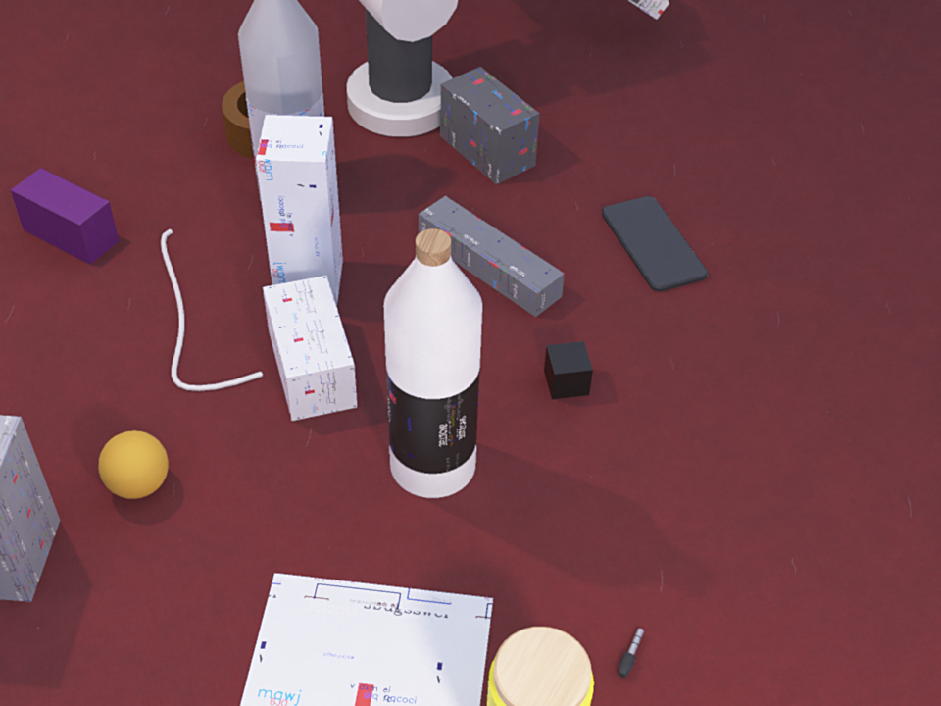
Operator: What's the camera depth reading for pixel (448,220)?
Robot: The camera is separated from pixel (448,220) by 1.50 metres.
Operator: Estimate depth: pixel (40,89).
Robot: The camera's distance to pixel (40,89) comes out to 1.72 metres.
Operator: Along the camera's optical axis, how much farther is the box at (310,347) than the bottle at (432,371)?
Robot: The difference in camera distance, the box at (310,347) minus the bottle at (432,371), is 0.18 metres.
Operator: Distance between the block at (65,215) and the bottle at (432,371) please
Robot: The Euclidean distance from the block at (65,215) to the bottle at (432,371) measures 0.56 metres.
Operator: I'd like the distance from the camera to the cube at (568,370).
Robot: Measured from the camera, the cube at (568,370) is 1.34 metres away.
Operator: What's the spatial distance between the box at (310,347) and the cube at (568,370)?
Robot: The vector from the box at (310,347) to the cube at (568,370) has a length of 0.27 metres.
